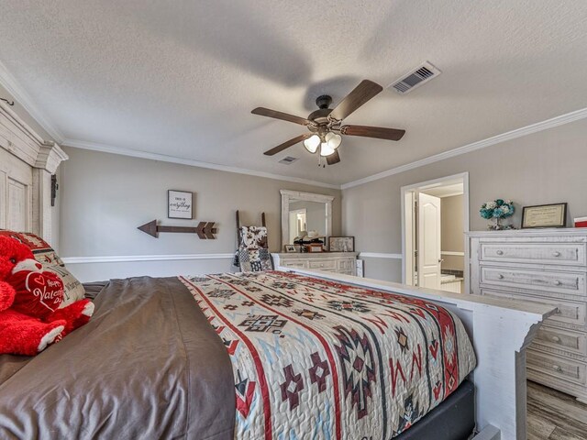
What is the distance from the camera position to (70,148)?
3.16 metres

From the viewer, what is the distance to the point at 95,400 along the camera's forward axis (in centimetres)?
60

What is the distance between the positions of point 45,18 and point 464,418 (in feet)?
9.56

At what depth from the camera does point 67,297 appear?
1150mm

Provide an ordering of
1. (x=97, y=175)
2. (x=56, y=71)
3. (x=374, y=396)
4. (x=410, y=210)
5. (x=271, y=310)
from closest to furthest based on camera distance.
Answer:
1. (x=374, y=396)
2. (x=271, y=310)
3. (x=56, y=71)
4. (x=97, y=175)
5. (x=410, y=210)

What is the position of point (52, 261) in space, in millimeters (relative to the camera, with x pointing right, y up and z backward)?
(-1294, -224, -1425)

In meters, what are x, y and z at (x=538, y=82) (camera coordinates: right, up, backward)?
(1.81, 1.02, -1.96)

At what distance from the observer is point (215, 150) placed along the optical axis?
346 cm

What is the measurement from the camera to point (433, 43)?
5.20 feet

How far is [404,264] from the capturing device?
13.3 ft

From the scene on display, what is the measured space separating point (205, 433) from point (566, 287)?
2926 millimetres

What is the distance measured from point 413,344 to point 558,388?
225 centimetres

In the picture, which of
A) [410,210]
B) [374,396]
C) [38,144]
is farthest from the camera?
[410,210]

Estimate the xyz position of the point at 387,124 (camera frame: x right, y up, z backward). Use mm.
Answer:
(926, 945, -2613)

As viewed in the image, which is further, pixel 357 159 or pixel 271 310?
pixel 357 159

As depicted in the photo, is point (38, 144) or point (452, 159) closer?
point (38, 144)

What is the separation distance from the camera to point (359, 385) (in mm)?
896

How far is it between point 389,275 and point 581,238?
8.11 ft

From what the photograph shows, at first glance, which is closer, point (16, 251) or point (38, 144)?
point (16, 251)

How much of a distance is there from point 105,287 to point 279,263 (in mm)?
2651

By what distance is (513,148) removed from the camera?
288 cm

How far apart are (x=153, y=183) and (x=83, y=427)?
353cm

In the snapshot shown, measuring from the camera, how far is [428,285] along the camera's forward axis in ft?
13.8
